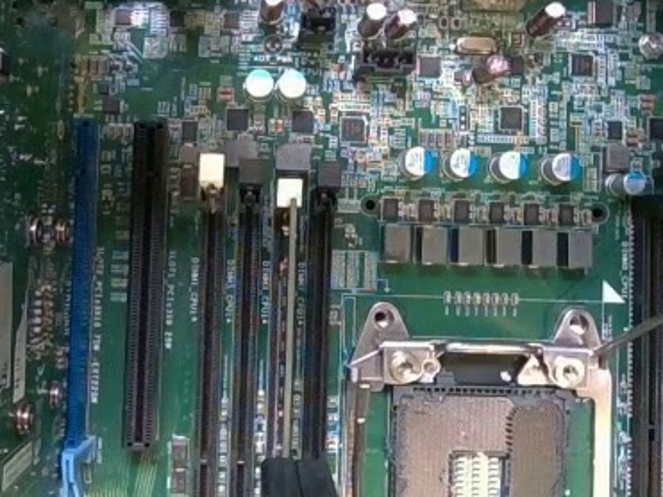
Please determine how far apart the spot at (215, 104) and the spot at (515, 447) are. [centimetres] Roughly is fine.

13 centimetres

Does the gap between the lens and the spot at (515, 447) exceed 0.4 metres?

no

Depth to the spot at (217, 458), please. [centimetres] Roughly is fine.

20 centimetres

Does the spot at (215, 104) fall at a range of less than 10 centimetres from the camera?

no

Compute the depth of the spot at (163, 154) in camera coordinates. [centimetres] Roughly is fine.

19 centimetres

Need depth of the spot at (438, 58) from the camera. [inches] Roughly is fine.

8 inches

